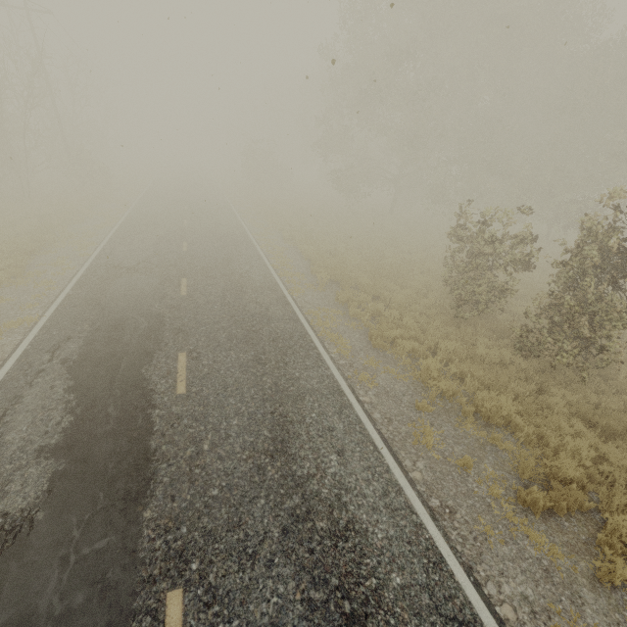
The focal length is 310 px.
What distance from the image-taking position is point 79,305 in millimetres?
9586

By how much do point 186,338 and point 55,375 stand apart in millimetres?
2812

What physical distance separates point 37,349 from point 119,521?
18.1 feet

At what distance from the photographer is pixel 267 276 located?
1323cm

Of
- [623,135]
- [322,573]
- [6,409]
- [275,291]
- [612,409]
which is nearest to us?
[322,573]

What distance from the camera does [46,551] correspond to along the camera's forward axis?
3992 mm

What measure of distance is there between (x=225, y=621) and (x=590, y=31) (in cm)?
3228

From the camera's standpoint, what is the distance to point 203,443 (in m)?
5.60

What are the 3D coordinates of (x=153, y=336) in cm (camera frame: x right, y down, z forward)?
(-428, 61, 837)

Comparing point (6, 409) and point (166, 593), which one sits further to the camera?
point (6, 409)

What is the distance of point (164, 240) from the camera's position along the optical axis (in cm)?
1591

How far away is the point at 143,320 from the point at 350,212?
23.9m

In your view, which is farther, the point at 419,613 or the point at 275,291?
the point at 275,291

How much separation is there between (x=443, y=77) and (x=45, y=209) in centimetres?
2911

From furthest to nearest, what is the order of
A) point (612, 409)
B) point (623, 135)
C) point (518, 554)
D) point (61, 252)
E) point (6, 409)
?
point (623, 135)
point (61, 252)
point (612, 409)
point (6, 409)
point (518, 554)

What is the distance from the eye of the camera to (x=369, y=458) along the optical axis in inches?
228

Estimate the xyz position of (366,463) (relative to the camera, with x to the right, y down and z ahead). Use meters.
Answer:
(0.97, 2.72, 5.68)

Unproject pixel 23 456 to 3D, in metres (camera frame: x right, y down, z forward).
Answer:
(-4.74, 2.33, 5.12)

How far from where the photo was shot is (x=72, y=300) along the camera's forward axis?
984cm

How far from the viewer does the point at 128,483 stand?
4840 millimetres

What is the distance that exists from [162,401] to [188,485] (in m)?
2.07

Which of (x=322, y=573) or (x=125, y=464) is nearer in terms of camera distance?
(x=322, y=573)

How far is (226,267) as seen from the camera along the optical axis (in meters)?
13.4
